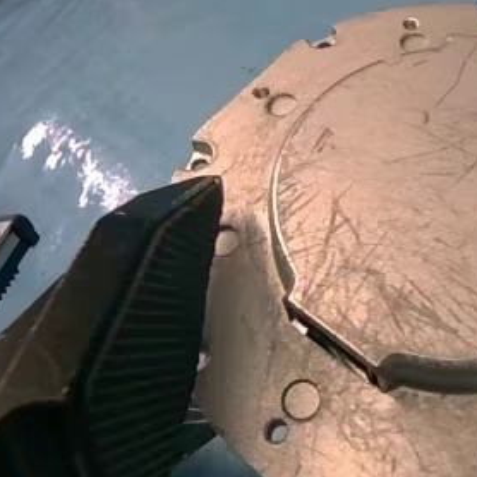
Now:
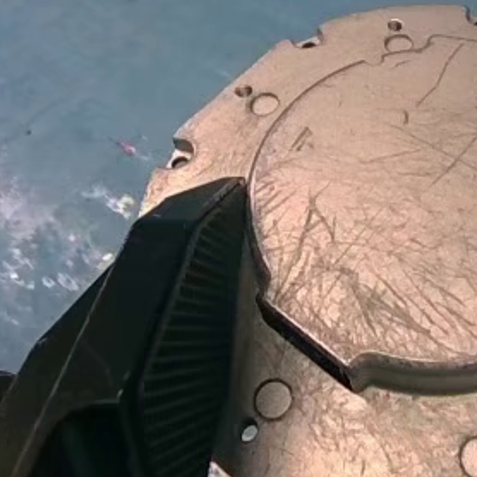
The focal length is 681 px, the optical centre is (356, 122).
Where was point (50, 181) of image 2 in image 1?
hidden
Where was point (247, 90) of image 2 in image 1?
moved
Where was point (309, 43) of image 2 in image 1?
moved
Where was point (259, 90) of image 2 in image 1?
moved
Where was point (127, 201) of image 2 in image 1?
hidden
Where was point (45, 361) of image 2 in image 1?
on the gripper
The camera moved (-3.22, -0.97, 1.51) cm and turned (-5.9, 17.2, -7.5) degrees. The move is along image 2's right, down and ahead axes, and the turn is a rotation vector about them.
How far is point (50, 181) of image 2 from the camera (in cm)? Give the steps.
Same point in image 1: hidden, so can't triangulate
Depth ≈ 19.2 cm
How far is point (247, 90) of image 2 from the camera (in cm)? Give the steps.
Same point in image 1: it moved, so can't triangulate
Depth ≈ 12.3 cm
